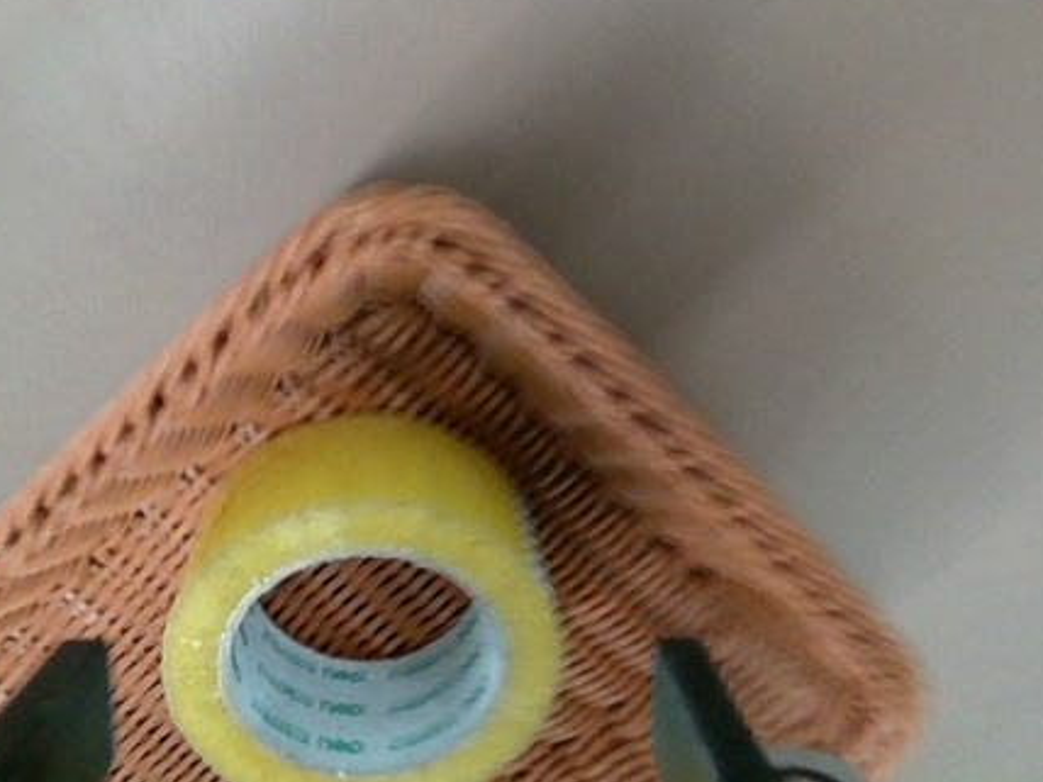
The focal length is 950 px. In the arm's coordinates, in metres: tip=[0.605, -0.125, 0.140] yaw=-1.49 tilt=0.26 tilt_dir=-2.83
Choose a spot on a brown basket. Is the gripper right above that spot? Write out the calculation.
Brown basket: pixel (400, 305)
Where the gripper would land: (382, 376)
Error right in the picture ~ 0.007 m
Error up in the picture ~ 0.023 m
Picture right, in the arm's axes = (cos(yaw), sin(yaw)) = (cos(-1.49), sin(-1.49)) = (0.081, -0.997)
Picture up, in the arm's axes = (-sin(yaw), cos(yaw)) = (0.997, 0.081)
Move = error right * picture right + error up * picture up = 0.007 * (0.081, -0.997) + 0.023 * (0.997, 0.081) = (0.023, -0.005) m
Goal = tip + move = (0.605, -0.125) + (0.023, -0.005) = (0.628, -0.130) m
Distance to move = sqrt(0.023**2 + (-0.005)**2) = 0.024 m
Lined up (within 0.02 m)? 0.024 >= 0.02, so no
